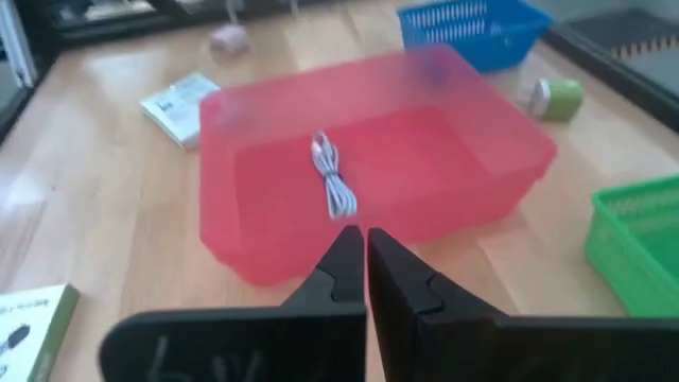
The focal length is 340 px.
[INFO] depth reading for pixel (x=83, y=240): 306 millimeters
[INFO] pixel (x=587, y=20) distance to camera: 2309 millimeters
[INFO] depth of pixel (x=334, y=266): 75 millimeters
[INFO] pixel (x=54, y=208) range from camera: 337 millimeters
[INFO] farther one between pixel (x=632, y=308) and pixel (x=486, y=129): pixel (x=486, y=129)
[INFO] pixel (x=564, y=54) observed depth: 441 millimeters
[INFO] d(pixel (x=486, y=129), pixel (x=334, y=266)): 283 millimeters
